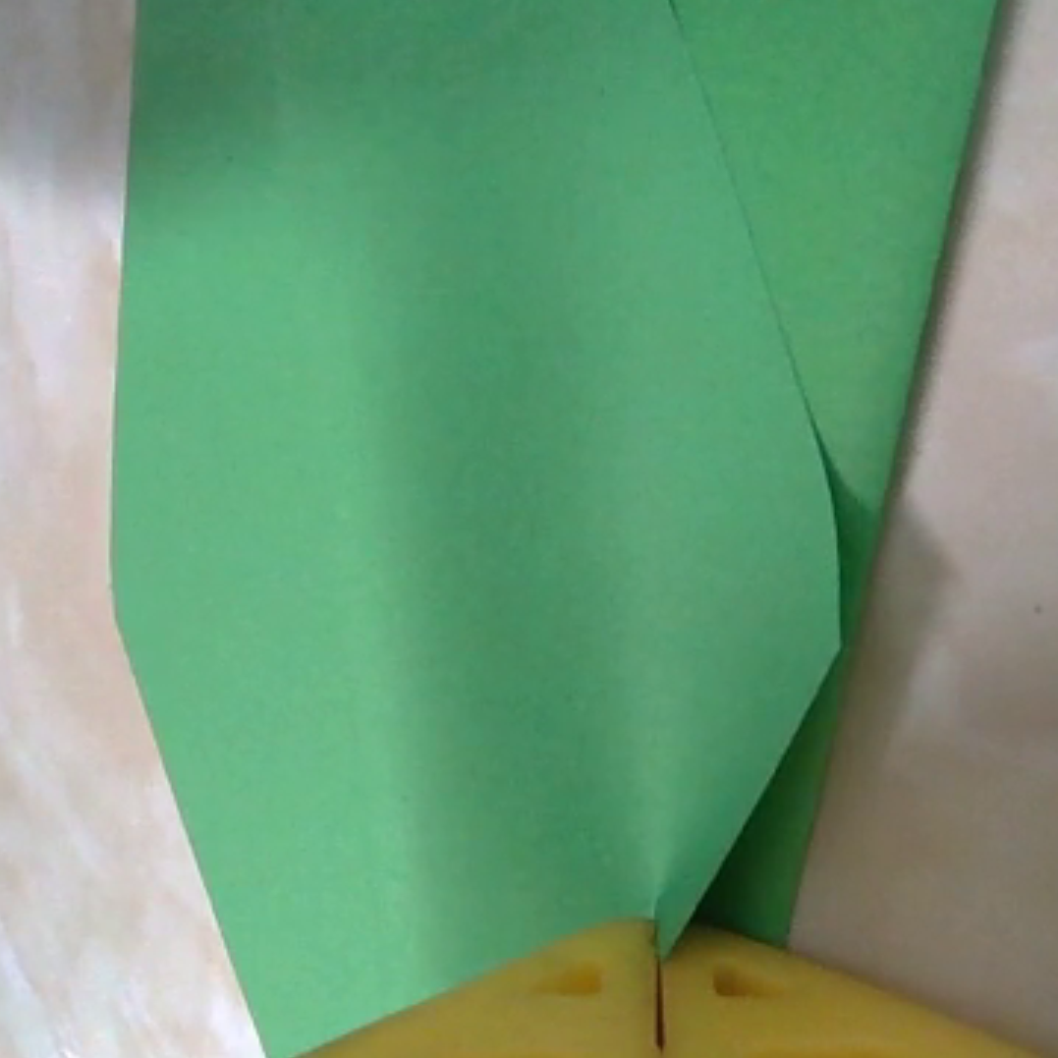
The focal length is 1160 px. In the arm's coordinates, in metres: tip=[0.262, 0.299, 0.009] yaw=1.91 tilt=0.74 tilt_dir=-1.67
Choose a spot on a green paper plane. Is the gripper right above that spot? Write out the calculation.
Green paper plane: pixel (473, 417)
Going straight down, the gripper lands at: (669, 975)
Offset right in the image: about -0.018 m
Offset up in the image: about 0.046 m
Image right, in the arm's axes = (cos(yaw), sin(yaw)) = (cos(1.91), sin(1.91)) = (-0.333, 0.943)
Image up, in the arm's axes = (-sin(yaw), cos(yaw)) = (-0.943, -0.333)
Move = offset right * image right + offset up * image up = -0.018 * (-0.333, 0.943) + 0.046 * (-0.943, -0.333) = (-0.037, -0.032) m
Goal = tip + move = (0.262, 0.299) + (-0.037, -0.032) = (0.225, 0.267) m
Length of the move = sqrt((-0.037)^2 + (-0.032)^2) = 0.049 m
Lined up (within 0.02 m)? 0.049 >= 0.02, so no
